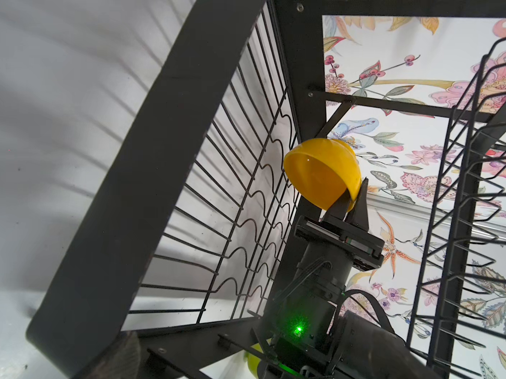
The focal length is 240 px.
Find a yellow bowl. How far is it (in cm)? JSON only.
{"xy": [314, 171], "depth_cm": 34.9}
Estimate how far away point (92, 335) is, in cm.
9.8
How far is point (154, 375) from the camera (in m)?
0.132
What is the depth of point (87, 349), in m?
0.097
